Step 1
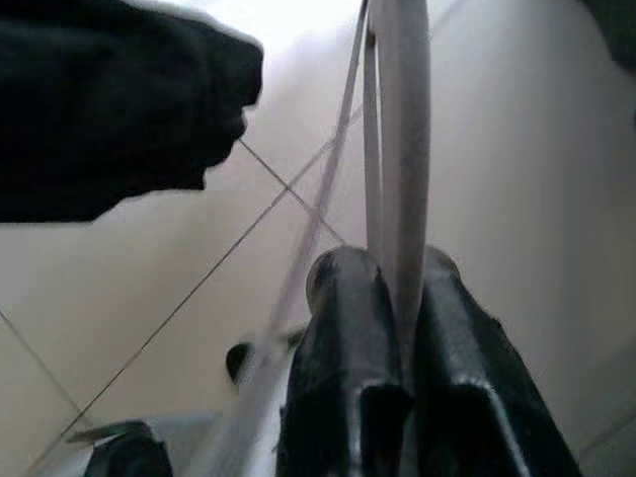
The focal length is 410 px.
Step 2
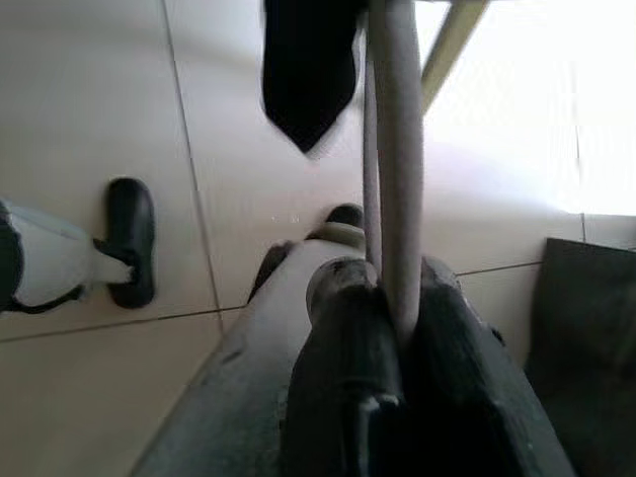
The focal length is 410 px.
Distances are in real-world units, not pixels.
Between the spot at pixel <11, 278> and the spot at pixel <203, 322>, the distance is 32.8 cm.
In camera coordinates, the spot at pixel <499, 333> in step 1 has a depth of 6.7 cm.
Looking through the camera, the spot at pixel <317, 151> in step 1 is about 64.7 cm away.
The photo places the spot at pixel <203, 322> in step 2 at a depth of 60.7 cm.
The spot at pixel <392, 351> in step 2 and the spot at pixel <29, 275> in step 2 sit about 34.0 cm from each other.
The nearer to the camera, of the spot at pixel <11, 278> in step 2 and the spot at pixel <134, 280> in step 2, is the spot at pixel <11, 278> in step 2.
